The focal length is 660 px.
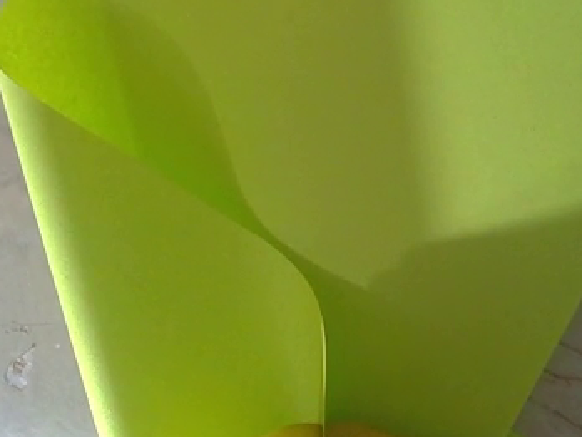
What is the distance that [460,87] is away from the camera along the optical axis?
0.08m

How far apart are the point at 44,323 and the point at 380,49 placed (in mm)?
80

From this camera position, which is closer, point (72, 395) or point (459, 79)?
point (459, 79)

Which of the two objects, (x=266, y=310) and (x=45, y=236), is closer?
(x=266, y=310)

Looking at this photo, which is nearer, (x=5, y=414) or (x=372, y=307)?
(x=372, y=307)

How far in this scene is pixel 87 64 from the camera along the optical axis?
10.5 centimetres

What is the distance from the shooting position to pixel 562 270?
0.246 feet

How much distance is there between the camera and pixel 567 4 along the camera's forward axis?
70 mm

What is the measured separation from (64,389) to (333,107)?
0.07 metres

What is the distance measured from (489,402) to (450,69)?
0.135 ft

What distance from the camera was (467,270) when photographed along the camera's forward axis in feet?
0.26

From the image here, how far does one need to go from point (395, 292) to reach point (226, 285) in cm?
2.6

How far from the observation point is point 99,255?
109mm

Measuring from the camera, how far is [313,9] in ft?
0.28

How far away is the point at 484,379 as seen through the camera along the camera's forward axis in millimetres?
81

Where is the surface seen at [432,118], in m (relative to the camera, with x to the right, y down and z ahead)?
(0.017, -0.012, 0.079)

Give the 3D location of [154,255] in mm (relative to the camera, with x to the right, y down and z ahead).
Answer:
(-21, 6, 103)

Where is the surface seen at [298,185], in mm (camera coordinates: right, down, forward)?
(1, -5, 90)

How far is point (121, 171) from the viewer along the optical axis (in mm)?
104

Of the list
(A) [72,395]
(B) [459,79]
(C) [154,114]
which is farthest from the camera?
(A) [72,395]

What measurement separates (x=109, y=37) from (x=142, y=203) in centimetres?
2.6

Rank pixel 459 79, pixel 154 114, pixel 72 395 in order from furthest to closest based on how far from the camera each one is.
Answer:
pixel 72 395
pixel 154 114
pixel 459 79
